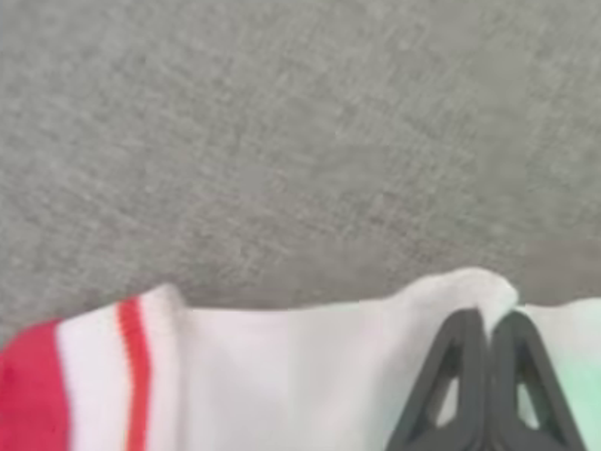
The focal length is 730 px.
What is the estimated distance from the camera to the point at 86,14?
5.93 inches

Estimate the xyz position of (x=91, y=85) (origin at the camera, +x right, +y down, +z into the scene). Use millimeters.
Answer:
(-38, -26, 148)

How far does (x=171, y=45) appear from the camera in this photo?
0.148m

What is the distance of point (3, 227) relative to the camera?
14.6 cm

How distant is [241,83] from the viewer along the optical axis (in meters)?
0.146

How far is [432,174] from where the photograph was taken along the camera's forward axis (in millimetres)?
141

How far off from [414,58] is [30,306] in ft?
0.273

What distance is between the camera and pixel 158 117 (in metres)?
0.146

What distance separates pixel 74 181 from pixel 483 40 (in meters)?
0.081

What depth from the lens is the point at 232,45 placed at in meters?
0.147

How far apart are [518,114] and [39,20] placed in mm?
93

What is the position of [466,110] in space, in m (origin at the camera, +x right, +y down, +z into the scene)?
(0.032, -0.023, 0.142)

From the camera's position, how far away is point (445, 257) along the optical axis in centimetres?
13.8

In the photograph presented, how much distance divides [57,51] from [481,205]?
0.278ft

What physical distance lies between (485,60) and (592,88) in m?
0.023

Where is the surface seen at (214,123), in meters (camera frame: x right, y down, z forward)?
(-0.016, -0.019, 0.145)

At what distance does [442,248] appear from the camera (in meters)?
0.139
